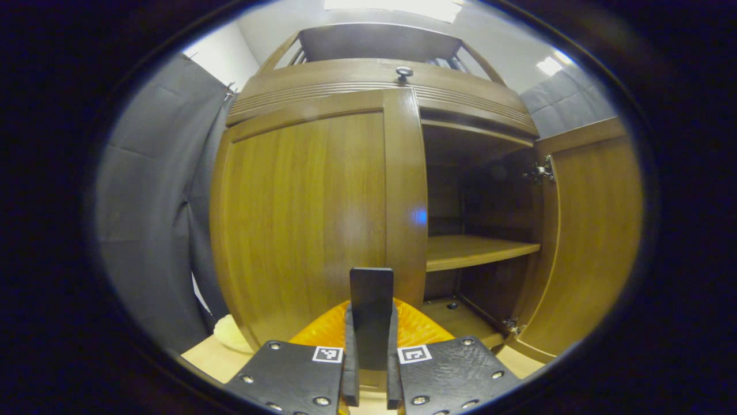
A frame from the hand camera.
The distance from the camera to point (445, 193) exceeds that to point (365, 151) by 0.44 m.
The distance of point (365, 151) from point (481, 97) is about 0.29 m.
In this image, the depth of point (489, 298) is roughly 0.41 m.
The vector from point (445, 193) to point (489, 298) has a length of 0.43 m.
The range from the camera to point (377, 320) is 0.11 m.
Looking through the camera, point (422, 199) is about 0.16 m away.
The distance from the camera to point (481, 97) comes out to 0.24 m.
Measured point to point, point (422, 199) and point (377, 320) are 0.12 m apart.
